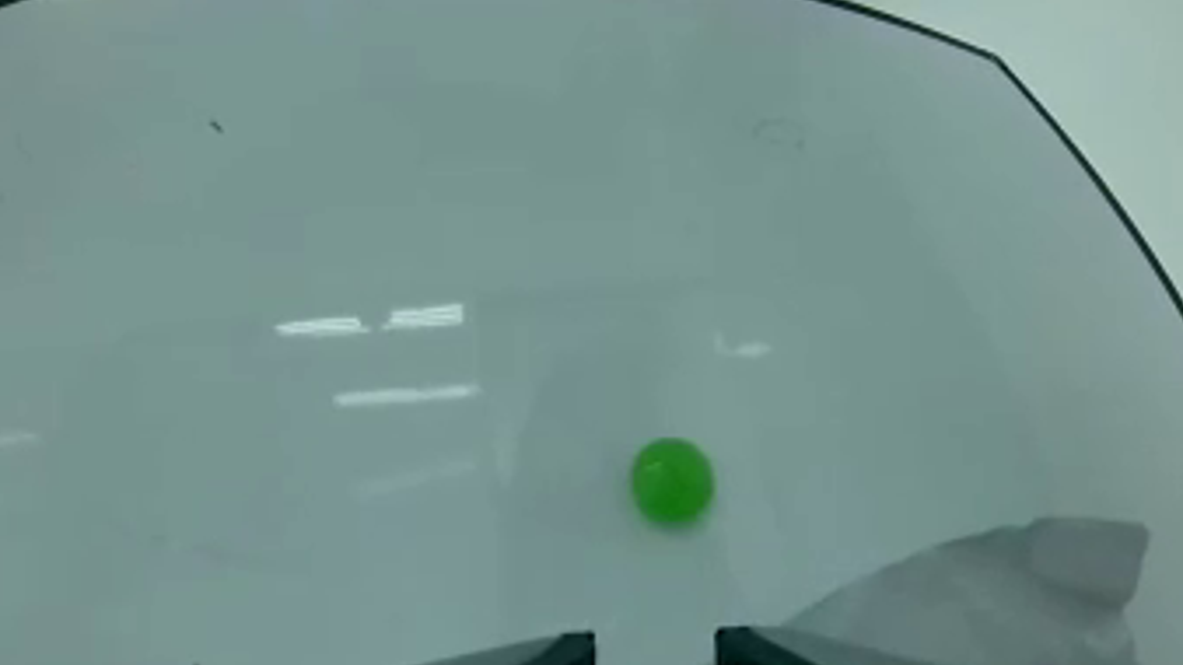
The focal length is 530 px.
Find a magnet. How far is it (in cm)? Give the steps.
Location: (673, 484)
Endpoints: (673, 439), (673, 526)
Size in pixels = 526 − 439 = 87 px
Physical size ≈ 3.1 cm
Distance from the camera = focal length × physical size / size in pixels = 530 × 3.1 / 87 = 18.9 cm
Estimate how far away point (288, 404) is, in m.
0.167
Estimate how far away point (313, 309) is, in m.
0.186
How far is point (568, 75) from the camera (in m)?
0.293
